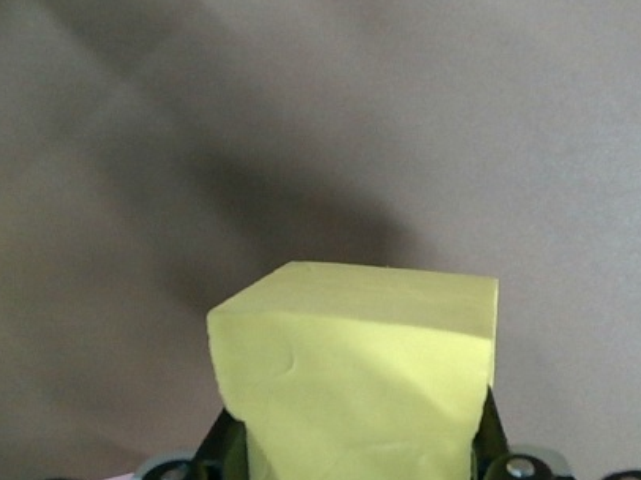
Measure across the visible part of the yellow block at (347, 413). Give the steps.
Real span ≈ 5.5 cm
Edges: (232, 413), (480, 413)
Apparent span = 480 - 232 = 248 px
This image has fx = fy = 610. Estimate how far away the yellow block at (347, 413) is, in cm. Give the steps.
Depth = focal length × real span / apparent span = 610 × 5.5 / 248 = 13.5 cm
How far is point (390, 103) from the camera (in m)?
0.253
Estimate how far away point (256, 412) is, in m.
0.136
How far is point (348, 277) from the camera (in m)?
0.178
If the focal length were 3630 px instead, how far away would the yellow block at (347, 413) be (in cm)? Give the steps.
Depth = focal length × real span / apparent span = 3630 × 5.5 / 248 = 80.5 cm
